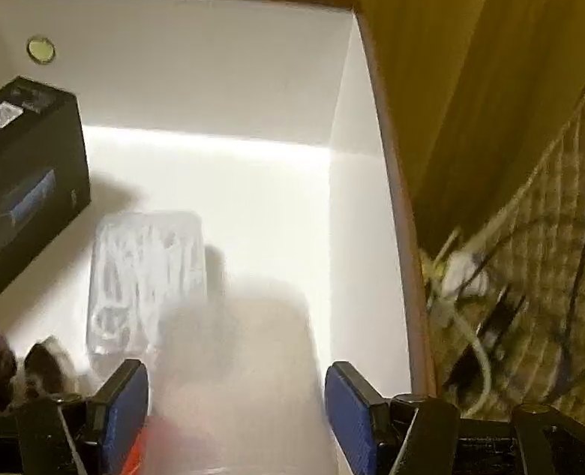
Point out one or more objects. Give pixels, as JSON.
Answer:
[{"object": "clear plastic cup", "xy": [238, 410]}]

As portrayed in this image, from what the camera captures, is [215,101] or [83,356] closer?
[83,356]

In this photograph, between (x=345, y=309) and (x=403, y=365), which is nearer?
(x=403, y=365)

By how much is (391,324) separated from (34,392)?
5.50 inches

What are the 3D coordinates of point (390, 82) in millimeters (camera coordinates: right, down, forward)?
(124, -192, 679)

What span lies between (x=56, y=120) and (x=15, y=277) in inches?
3.47

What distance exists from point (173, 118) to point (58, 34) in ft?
0.312

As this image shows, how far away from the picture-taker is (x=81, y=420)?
0.310ft

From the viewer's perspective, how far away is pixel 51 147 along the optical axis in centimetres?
26.2

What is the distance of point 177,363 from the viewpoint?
0.246 metres

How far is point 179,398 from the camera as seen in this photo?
0.808 feet

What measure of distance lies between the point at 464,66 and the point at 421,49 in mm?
65

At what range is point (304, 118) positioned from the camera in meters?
0.362

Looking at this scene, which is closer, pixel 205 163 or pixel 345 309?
pixel 345 309

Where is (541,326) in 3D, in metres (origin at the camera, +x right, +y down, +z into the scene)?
(0.308, 0.107, 0.641)

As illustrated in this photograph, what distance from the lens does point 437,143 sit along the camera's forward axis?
29.73 inches

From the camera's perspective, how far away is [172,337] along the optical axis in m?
0.246

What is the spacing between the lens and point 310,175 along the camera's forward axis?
36.1cm
